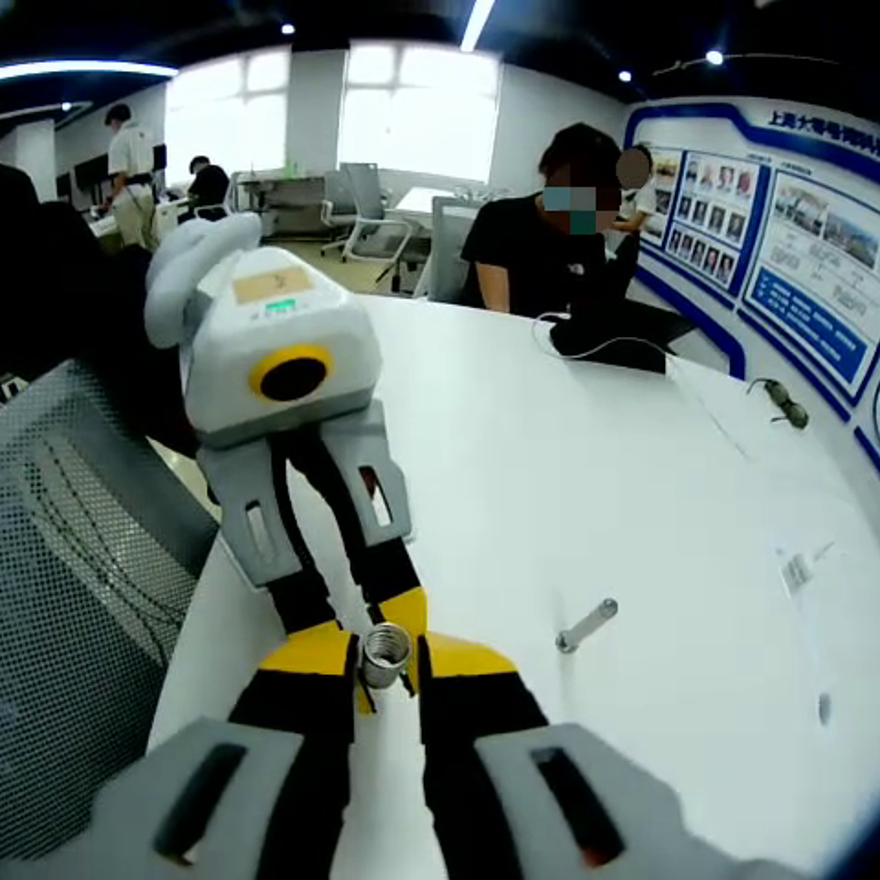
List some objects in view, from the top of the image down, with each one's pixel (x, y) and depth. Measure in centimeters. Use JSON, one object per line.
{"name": "white office desk", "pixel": [415, 206], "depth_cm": 176.6}
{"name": "gray mesh chair", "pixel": [338, 211], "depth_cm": 326.9}
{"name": "gray mesh chair", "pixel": [213, 211], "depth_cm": 278.5}
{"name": "gray mesh chair", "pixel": [453, 219], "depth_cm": 102.0}
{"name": "gray mesh chair", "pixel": [374, 237], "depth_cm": 210.3}
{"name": "silver metal bolt", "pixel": [567, 640], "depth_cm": 20.9}

